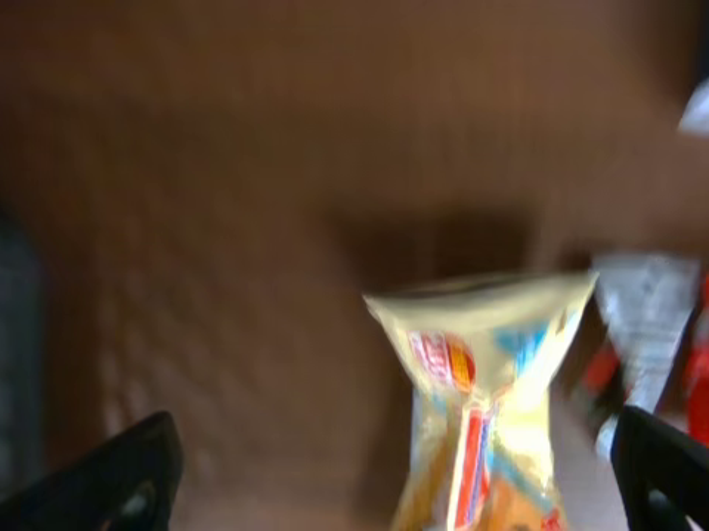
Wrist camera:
The image puts point (449, 245) at a depth of 0.318 m.
From the lens, point (629, 275) is about 0.288 m away.
The distance between the lens and point (677, 132) is 0.298 m.
The distance from the camera to point (585, 87) comes out to 0.302 m.
